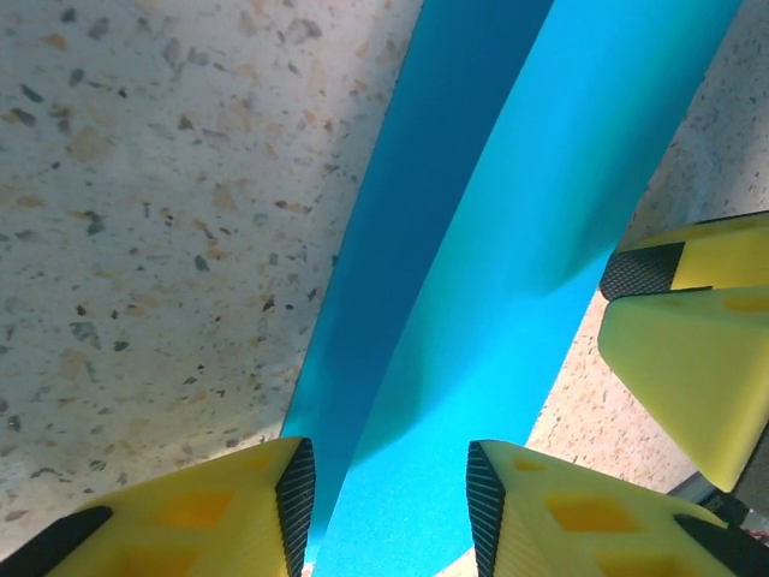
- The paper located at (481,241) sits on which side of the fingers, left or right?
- right
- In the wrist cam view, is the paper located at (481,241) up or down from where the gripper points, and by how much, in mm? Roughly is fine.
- up: 40 mm
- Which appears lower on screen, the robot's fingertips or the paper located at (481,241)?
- the robot's fingertips
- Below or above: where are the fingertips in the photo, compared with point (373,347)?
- below
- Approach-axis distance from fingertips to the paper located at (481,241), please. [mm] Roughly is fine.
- ~18 mm
